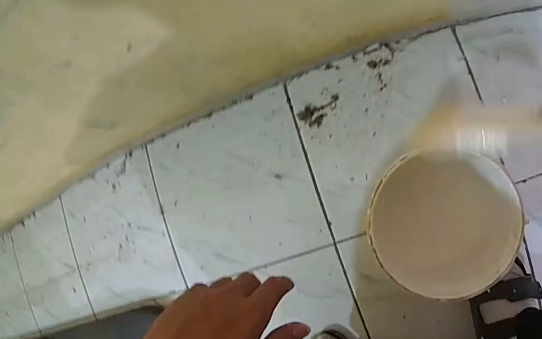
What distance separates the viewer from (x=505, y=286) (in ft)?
1.50

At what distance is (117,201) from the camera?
75.3cm

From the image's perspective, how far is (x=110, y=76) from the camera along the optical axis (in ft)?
1.38

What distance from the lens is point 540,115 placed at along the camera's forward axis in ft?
0.65

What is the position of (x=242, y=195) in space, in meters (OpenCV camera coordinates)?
(-0.049, 0.044, 0.643)

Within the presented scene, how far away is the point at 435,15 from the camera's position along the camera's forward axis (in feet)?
1.68

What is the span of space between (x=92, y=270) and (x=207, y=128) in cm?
44.1

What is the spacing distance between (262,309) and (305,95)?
1.406 ft

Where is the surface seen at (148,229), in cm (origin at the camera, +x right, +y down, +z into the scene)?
(-25.4, 11.3, 71.9)

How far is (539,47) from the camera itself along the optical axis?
498mm

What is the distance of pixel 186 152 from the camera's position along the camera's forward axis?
68.9 centimetres

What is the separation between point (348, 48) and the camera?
22.63 inches

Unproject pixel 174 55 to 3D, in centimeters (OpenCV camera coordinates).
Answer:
(-12.7, -13.9, 44.0)

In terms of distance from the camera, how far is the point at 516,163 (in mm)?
508
